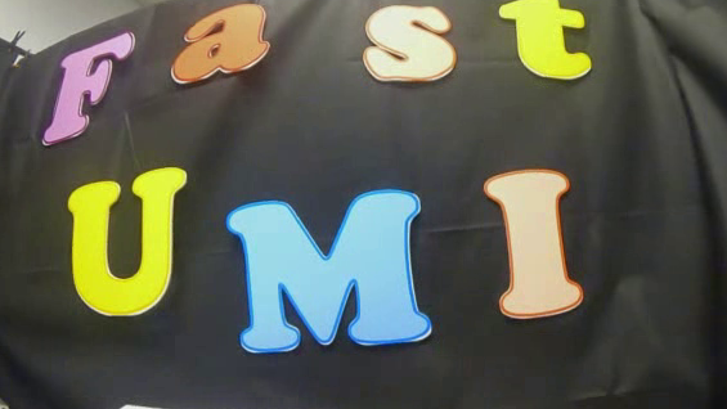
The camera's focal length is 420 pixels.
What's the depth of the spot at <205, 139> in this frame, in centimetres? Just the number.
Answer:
76.9
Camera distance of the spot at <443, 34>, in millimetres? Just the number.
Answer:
799
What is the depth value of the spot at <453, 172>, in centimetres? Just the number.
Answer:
72.5
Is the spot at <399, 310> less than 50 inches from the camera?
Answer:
yes
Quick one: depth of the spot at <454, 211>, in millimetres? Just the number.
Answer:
709
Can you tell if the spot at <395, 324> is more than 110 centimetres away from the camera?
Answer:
no
